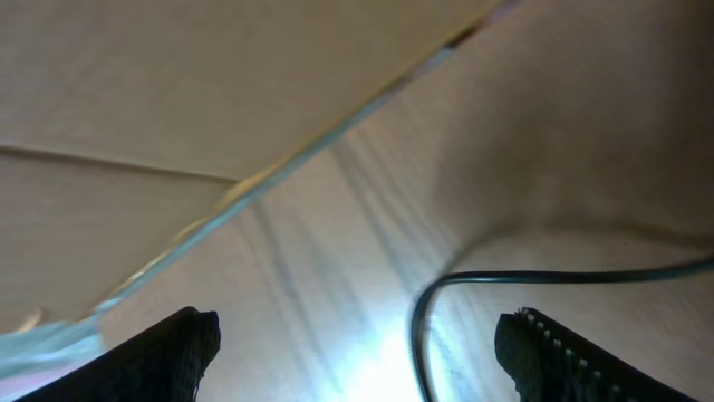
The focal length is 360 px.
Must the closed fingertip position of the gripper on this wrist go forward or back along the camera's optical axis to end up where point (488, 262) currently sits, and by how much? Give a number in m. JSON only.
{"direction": "forward", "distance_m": 0.082}

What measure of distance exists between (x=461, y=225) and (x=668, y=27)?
0.121 meters

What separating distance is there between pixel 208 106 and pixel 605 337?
202 millimetres

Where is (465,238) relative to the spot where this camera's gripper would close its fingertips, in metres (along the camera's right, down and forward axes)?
(0.054, -0.015, 0.088)

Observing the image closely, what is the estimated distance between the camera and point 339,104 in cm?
20.7

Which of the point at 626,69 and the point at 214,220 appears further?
the point at 214,220

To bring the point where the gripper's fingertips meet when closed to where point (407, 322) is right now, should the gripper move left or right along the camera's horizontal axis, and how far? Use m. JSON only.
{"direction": "right", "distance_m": 0.026}

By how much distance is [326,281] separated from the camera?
214mm

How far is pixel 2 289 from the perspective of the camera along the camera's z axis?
223 millimetres

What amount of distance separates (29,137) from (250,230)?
125 mm

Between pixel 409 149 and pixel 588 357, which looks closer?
pixel 588 357

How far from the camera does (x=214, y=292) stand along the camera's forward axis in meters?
0.251

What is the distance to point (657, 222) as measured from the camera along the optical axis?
0.150 meters

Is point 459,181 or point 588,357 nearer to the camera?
point 588,357

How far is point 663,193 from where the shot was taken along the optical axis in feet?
0.491

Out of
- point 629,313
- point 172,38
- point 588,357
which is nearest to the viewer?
point 588,357

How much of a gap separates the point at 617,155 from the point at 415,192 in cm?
9.3

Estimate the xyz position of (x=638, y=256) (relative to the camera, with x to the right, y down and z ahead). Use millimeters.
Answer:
(118, 23, 152)

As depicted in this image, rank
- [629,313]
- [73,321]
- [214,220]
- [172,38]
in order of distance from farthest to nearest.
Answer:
[73,321] > [214,220] > [629,313] > [172,38]

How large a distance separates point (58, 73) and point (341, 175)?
5.26 inches

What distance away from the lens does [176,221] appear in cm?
24.9

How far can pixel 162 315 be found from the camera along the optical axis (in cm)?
27.1

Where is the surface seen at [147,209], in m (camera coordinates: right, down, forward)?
(-0.130, 0.005, 0.221)

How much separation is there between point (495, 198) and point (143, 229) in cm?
22.0

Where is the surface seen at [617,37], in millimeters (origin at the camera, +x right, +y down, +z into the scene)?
(115, -73, 160)

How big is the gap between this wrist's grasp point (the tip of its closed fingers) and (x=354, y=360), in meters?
0.122

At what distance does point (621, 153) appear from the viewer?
0.157m
